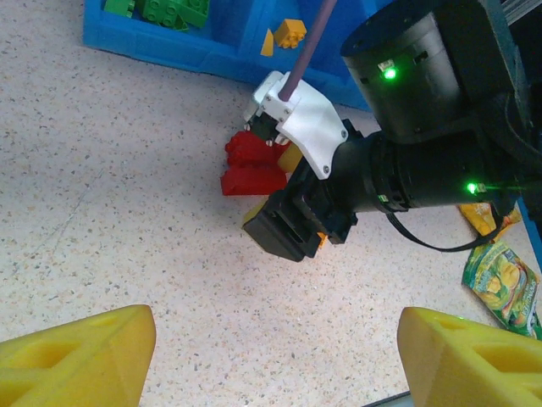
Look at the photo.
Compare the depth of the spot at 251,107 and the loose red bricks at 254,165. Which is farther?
loose red bricks at 254,165

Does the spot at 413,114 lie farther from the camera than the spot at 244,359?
No.

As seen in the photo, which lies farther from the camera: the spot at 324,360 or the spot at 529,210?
spot at 324,360

